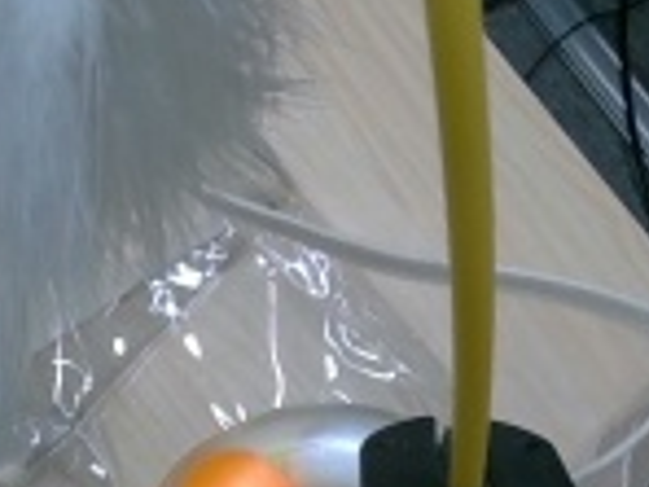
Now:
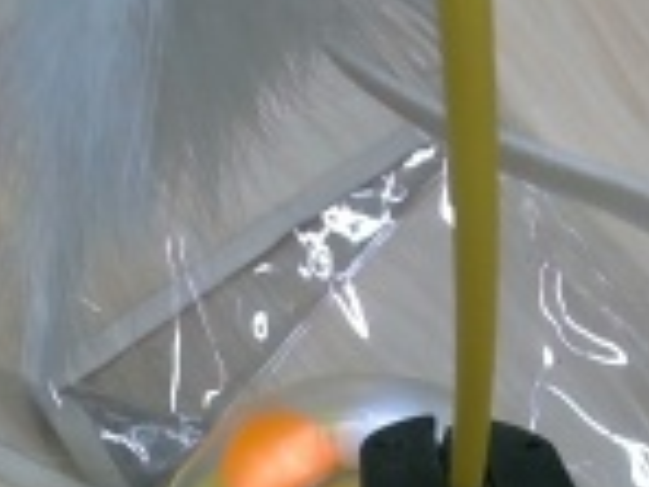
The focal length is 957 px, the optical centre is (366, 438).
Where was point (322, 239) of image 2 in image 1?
[165, 285]
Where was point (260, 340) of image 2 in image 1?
[119, 357]
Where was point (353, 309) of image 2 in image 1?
[189, 337]
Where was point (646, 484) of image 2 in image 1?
hidden
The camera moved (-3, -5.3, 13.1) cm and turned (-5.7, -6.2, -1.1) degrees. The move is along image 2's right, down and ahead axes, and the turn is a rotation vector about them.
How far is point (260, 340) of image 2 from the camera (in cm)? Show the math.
In image 1: (119, 357)
Lens distortion: small
With the camera's turn undone = (119, 357) rotated by (5.7, 6.2, 1.1) degrees = (227, 259)
Disparity in y = 259 - 340 = -81 px
Pixels from centre = 259 - 438 = -179 px
Depth = (focal length * move down - pixels from centre * move ahead) / disparity = (957 * (-5.3) - (-179) * 13.1) / (-81) = (-5072.1 - (-2344.9)) / (-81) = -2727.2 / (-81) = 33.7 cm
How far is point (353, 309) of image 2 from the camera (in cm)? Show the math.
In image 1: (189, 337)
Lens distortion: small
With the camera's turn undone = (189, 337) rotated by (5.7, 6.2, 1.1) degrees = (295, 239)
Disparity in y = 239 - 309 = -70 px
Pixels from centre = 239 - 438 = -199 px
Depth = (focal length * move down - pixels from centre * move ahead) / disparity = (957 * (-5.3) - (-199) * 13.1) / (-70) = (-5072.1 - (-2606.9)) / (-70) = -2465.2 / (-70) = 35.2 cm
